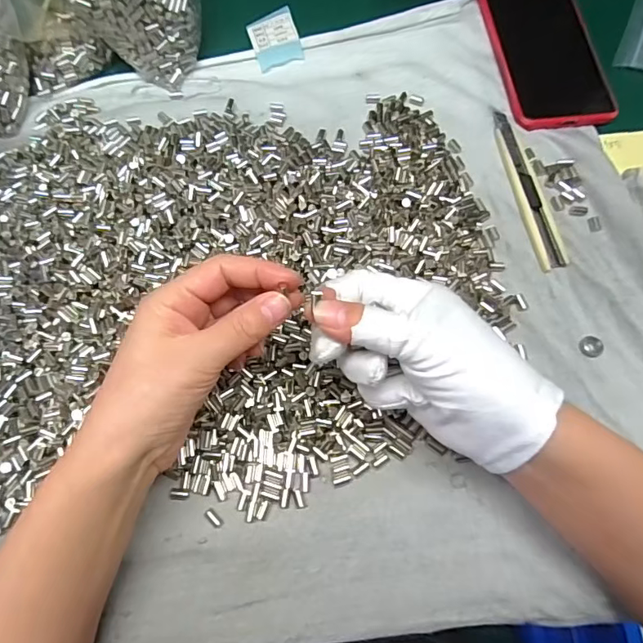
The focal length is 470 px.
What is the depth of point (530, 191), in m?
0.353
